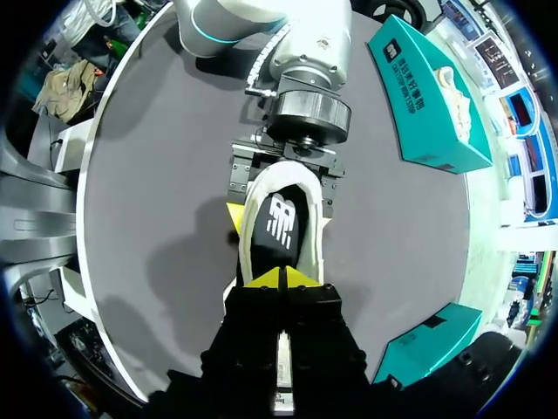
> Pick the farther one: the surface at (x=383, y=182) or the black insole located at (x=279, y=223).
The surface at (x=383, y=182)
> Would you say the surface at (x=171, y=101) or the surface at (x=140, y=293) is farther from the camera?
The surface at (x=171, y=101)
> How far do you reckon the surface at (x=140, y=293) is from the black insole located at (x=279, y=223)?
25.6cm
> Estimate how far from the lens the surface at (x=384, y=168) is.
29.7cm
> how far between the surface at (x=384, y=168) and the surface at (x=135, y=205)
42.3cm
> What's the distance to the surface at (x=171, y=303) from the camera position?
21.2cm
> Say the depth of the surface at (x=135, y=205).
21.7cm
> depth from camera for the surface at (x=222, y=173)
24.6cm
